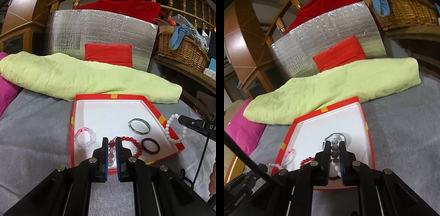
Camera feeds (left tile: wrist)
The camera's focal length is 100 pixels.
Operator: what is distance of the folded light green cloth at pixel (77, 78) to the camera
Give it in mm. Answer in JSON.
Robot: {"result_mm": 337}
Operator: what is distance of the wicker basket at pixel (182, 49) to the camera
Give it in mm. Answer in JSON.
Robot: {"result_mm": 486}
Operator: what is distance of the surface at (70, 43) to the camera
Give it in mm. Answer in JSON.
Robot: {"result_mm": 729}
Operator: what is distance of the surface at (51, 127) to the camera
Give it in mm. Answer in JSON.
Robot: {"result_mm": 235}
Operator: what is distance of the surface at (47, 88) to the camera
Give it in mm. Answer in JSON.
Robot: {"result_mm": 295}
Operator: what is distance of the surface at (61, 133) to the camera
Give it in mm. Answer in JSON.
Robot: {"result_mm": 228}
